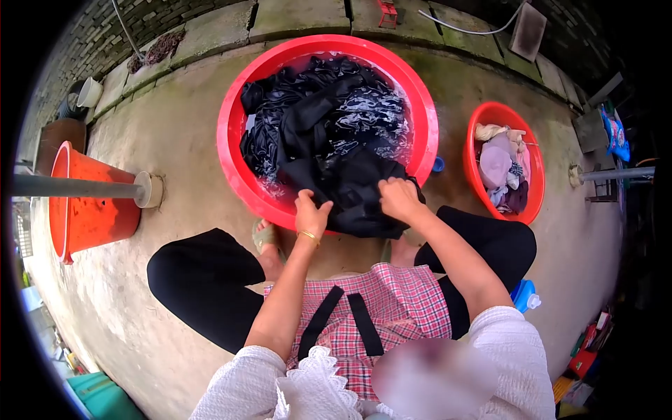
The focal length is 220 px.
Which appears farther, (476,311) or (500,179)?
(500,179)

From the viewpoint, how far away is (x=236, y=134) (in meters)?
0.631

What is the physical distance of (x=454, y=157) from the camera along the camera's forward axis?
2.629 ft

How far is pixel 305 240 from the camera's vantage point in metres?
0.432

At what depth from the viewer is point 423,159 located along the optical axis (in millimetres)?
610

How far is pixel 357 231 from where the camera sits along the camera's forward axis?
1.663 feet

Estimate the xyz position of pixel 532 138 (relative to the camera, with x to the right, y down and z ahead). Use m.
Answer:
(0.943, -0.348, 0.708)

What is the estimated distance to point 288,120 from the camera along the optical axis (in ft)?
2.000

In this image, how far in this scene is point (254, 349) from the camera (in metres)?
0.246

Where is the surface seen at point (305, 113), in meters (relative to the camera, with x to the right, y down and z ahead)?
(-0.113, -0.295, 0.623)

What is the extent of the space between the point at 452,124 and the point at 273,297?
36.65 inches

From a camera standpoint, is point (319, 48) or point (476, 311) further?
point (319, 48)

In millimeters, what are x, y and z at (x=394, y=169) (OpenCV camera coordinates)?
(147, -109, 577)

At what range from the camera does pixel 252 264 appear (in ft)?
1.795

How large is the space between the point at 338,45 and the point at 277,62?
0.248m

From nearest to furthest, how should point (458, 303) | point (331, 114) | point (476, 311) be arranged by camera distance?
point (476, 311)
point (458, 303)
point (331, 114)

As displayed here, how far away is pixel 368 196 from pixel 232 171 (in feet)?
1.304

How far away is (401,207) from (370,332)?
256 millimetres

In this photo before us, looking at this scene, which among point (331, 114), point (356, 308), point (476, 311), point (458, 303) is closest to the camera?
point (476, 311)

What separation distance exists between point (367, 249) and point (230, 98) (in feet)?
2.349

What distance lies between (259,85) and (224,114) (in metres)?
0.153

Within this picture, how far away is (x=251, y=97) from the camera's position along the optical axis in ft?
2.003

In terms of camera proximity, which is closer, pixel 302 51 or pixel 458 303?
pixel 458 303
